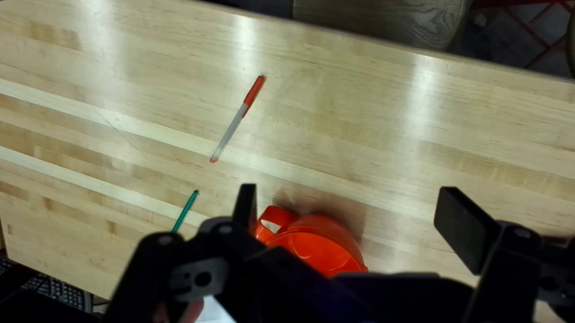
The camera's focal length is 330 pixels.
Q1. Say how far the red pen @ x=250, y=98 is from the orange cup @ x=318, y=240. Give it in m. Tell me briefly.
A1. Just about 0.226 meters.

